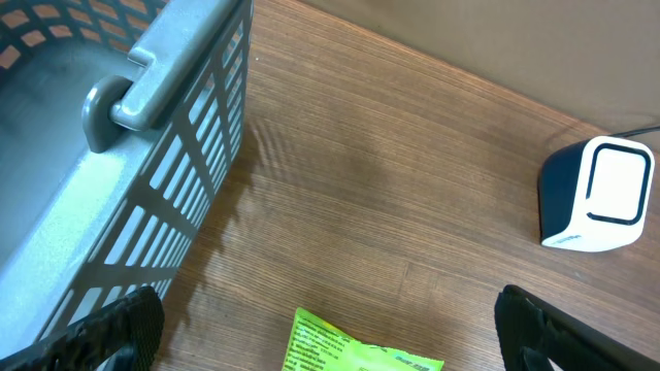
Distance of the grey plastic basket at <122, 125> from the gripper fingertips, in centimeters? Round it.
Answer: about 10 cm
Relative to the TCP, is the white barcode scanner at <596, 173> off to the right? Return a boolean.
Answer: true
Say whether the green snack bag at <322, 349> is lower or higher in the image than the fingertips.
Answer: lower
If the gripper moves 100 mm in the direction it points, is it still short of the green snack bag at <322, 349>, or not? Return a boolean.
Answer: true
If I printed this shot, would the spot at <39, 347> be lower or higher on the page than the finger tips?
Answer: lower
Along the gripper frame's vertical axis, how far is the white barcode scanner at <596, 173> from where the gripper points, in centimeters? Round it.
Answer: 7 cm down
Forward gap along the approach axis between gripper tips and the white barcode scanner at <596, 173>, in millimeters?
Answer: about 257 mm
